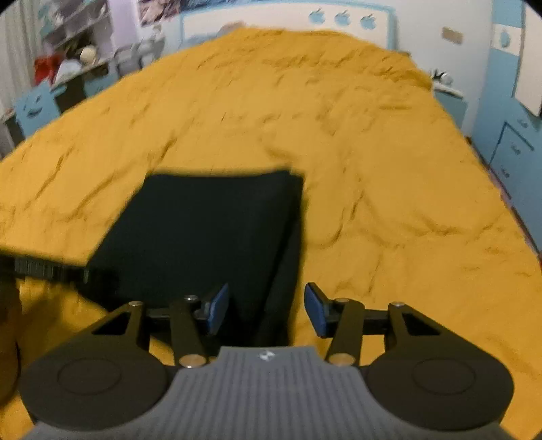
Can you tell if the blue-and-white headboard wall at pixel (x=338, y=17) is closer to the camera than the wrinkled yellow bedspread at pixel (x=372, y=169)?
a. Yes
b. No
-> b
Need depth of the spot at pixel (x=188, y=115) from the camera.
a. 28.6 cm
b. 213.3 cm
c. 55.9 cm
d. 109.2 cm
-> c
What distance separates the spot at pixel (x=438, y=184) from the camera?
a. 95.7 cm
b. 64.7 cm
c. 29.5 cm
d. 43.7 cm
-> c
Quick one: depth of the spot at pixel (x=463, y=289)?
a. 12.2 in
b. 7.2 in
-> b
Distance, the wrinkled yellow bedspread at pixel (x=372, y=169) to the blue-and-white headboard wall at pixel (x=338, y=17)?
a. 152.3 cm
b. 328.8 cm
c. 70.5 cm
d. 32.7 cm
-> a
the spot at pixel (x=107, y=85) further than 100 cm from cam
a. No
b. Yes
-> b
